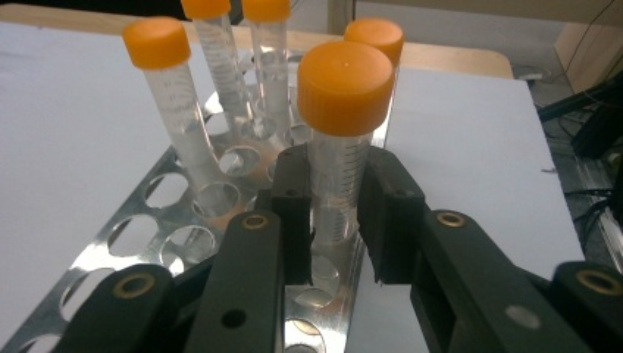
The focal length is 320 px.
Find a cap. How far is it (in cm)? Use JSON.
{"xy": [155, 36], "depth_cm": 10.7}
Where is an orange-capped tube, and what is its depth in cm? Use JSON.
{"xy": [335, 93], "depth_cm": 6.3}
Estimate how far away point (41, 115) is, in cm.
29.6
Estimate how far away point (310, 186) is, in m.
0.083
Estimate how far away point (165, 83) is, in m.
0.117
